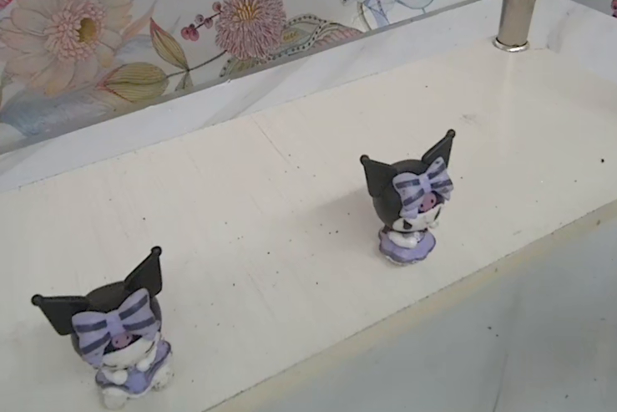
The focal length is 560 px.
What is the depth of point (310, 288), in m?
0.294
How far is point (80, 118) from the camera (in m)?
0.584
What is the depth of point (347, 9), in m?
0.713
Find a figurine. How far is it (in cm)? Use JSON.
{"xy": [114, 318], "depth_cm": 22.1}
